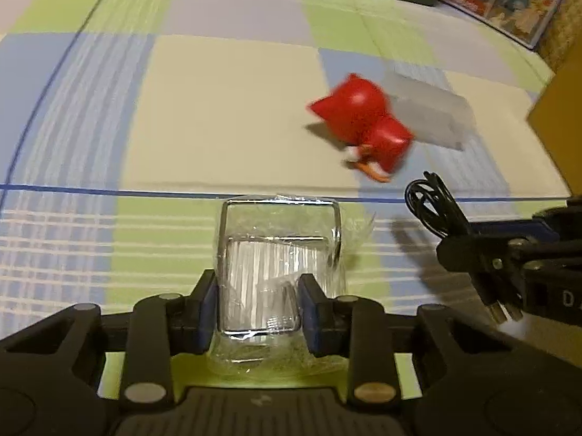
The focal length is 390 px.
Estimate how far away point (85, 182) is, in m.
0.211
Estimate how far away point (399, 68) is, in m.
0.358
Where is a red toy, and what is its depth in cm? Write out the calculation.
Position in the image: (356, 112)
Edges: (337, 88), (396, 167)
Size in pixels = √((396 - 337)² + (167 - 88)²) = 99 px
Physical size ≈ 6.5 cm
Distance from the camera = focal length × physical size / size in pixels = 390 × 6.5 / 99 = 25.6 cm
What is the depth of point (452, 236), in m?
0.185
